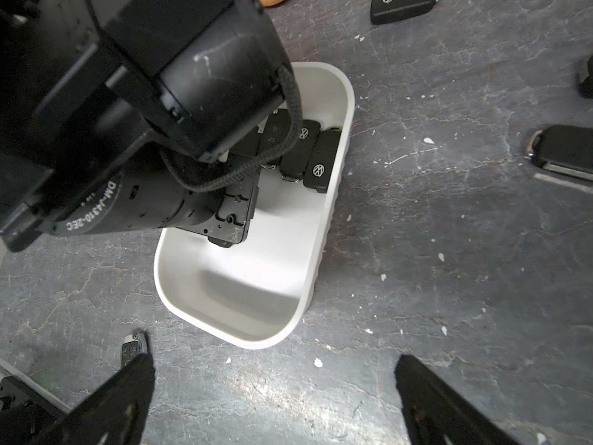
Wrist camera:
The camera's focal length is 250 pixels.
the spot at <498, 48> camera distance: 25.5 cm
the spot at <494, 294> camera range: 21.3 cm
the spot at <512, 220> distance from viewpoint: 22.1 cm
